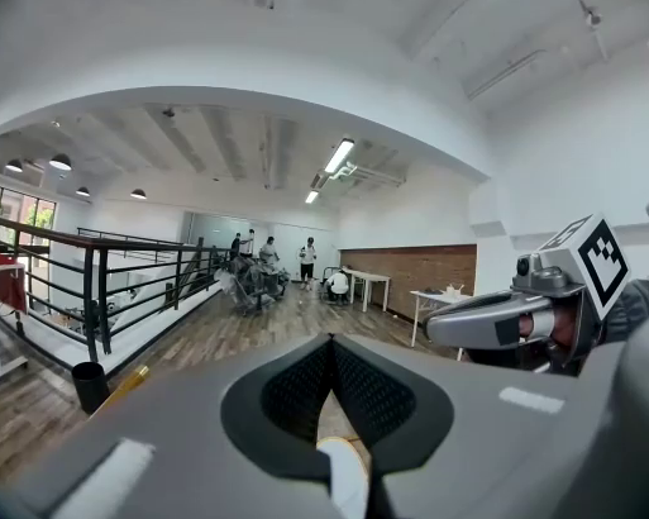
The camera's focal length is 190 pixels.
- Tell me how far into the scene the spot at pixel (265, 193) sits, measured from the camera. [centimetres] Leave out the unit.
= 545.5
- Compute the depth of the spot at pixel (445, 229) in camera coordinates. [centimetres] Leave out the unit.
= 254.2
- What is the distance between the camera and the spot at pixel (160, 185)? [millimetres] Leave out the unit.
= 4653
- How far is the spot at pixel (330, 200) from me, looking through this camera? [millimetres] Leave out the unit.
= 5737
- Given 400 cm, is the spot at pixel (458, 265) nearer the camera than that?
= Yep
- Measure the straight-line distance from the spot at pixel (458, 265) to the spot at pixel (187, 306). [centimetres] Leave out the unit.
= 407.1
